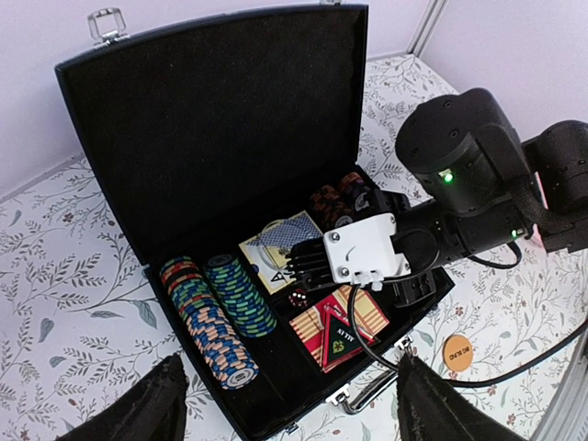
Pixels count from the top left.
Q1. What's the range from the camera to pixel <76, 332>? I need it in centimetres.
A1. 27 centimetres.

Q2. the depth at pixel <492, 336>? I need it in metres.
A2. 0.35 metres.

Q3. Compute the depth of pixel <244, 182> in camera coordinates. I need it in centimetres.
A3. 33 centimetres.

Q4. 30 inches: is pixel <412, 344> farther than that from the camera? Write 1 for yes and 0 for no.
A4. 0

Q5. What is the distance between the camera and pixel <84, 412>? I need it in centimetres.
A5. 23 centimetres.

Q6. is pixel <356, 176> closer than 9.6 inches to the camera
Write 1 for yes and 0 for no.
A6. 0

